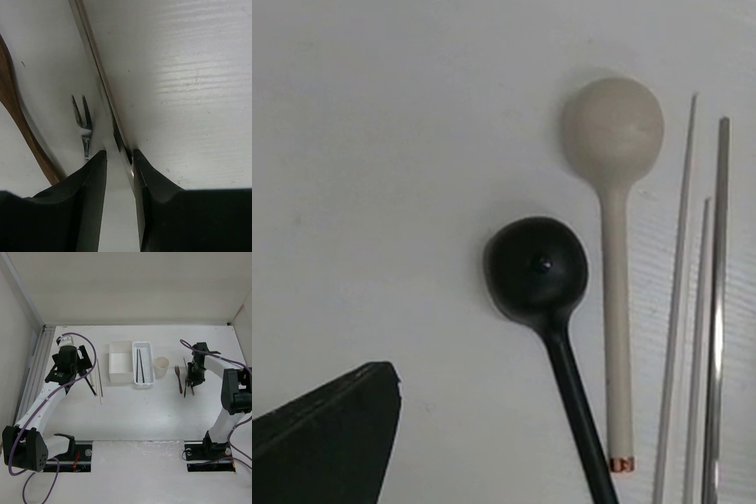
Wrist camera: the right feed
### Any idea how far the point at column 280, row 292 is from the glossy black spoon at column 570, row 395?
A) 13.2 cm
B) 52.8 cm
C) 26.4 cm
A

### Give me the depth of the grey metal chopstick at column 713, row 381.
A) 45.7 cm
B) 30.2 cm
B

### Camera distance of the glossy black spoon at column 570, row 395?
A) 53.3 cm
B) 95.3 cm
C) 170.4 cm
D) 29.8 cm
D

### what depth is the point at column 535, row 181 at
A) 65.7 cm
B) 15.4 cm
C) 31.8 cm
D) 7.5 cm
C

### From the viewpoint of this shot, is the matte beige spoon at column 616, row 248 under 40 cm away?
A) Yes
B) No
A

